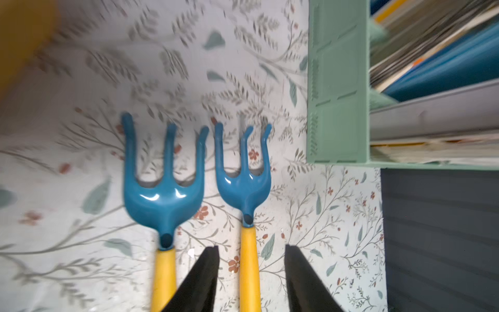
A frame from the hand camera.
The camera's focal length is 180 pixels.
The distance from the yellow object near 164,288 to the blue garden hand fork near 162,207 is 67 mm.
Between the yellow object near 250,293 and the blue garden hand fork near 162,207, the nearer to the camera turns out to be the blue garden hand fork.
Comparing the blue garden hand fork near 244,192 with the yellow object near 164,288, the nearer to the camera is the yellow object.
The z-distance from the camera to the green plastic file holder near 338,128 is 240 mm.
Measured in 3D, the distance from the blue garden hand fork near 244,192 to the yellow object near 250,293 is 108 mm.
